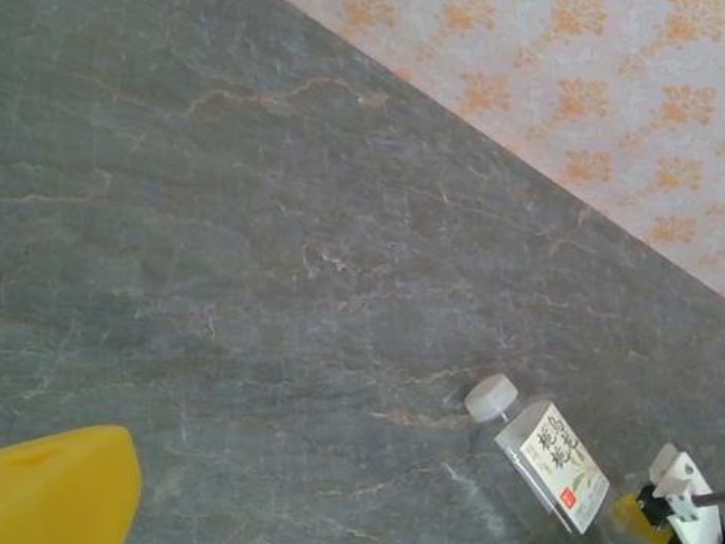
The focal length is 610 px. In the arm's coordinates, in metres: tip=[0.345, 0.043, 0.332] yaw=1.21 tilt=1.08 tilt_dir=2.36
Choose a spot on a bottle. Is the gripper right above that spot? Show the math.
Bottle: at (558, 492)
Where the gripper would land: (87, 519)
Gap right in the image ≈ 0.304 m
Gap up in the image ≈ 0.023 m
Image right, in the arm's axes = (cos(yaw), sin(yaw)) = (cos(1.21), sin(1.21)) = (0.353, 0.936)
Image up, in the arm's axes = (-sin(yaw), cos(yaw)) = (-0.936, 0.353)
Move = gap right · image right + gap up · image up = 0.304 · (0.353, 0.936) + 0.023 · (-0.936, 0.353) = (0.086, 0.293) m
Target = tip + move = (0.345, 0.043) + (0.086, 0.293) = (0.431, 0.336) m
Distance to move = √(0.086² + 0.293²) = 0.305 m
Lined up (within 0.02 m)? 0.305 ≥ 0.02, so no
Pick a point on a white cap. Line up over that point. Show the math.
White cap: at (493, 394)
Where the gripper would land: (87, 519)
Gap right in the image ≈ 0.268 m
Gap up in the image ≈ 0.095 m
Image right, in the arm's axes = (cos(yaw), sin(yaw)) = (cos(1.21), sin(1.21)) = (0.353, 0.936)
Image up, in the arm's axes = (-sin(yaw), cos(yaw)) = (-0.936, 0.353)
Move = gap right · image right + gap up · image up = 0.268 · (0.353, 0.936) + 0.095 · (-0.936, 0.353) = (0.006, 0.284) m
Target = tip + move = (0.345, 0.043) + (0.006, 0.284) = (0.351, 0.327) m
Distance to move = √(0.006² + 0.284²) = 0.284 m
Lined up before moving (within 0.02 m)? 0.284 ≥ 0.02, so no
